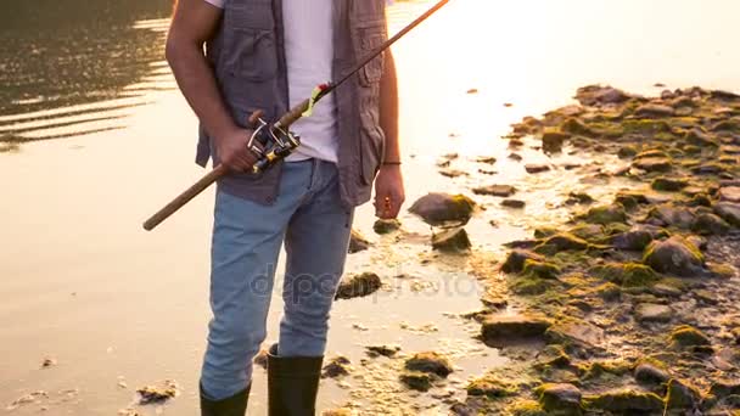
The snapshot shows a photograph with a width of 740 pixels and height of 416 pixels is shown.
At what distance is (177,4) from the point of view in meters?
3.50

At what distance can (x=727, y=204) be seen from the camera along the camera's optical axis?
852 cm

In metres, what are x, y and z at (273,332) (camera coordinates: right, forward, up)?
(-0.71, 6.70, -0.92)

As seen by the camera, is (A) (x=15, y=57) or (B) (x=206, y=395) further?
(A) (x=15, y=57)

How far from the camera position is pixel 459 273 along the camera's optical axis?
7.59 metres

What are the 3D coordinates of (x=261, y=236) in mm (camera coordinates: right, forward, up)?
(-442, 3678, -116)

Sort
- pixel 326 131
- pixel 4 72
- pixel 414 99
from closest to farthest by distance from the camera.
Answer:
1. pixel 326 131
2. pixel 414 99
3. pixel 4 72

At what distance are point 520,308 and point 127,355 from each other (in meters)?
2.90

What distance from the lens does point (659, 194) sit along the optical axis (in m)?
9.33

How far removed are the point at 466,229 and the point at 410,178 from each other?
78.7 inches

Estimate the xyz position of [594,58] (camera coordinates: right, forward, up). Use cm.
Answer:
(470, 1898, 312)

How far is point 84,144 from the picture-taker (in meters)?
13.1

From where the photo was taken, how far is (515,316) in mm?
6523

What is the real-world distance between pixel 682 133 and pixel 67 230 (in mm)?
7590

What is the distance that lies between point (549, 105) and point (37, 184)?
8073 millimetres

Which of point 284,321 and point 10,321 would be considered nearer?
point 284,321

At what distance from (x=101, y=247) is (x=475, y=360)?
414cm

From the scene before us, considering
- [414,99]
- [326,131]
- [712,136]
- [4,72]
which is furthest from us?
[4,72]

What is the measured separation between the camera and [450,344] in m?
6.32

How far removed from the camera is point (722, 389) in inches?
213

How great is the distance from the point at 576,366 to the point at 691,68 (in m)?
12.7

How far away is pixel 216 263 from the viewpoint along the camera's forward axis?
3707 mm

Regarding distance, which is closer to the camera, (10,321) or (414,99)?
(10,321)
